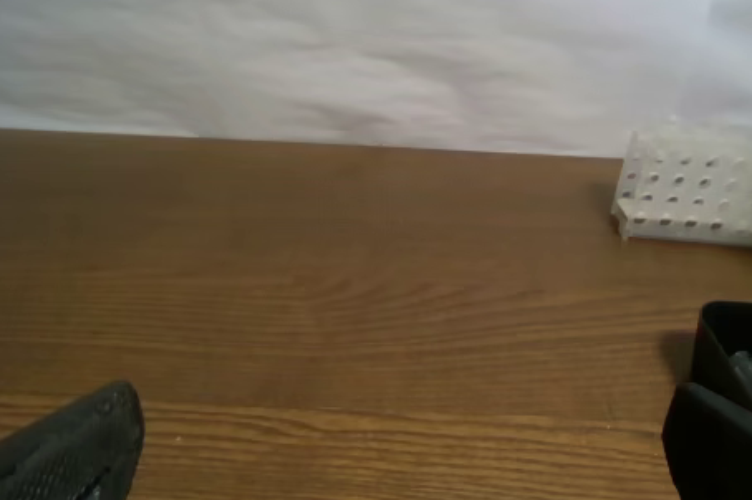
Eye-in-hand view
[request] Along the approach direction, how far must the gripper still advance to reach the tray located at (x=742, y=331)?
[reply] 20.3 cm
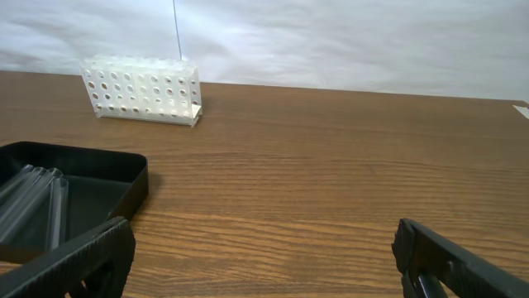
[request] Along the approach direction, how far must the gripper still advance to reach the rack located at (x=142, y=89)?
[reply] 33.4 cm
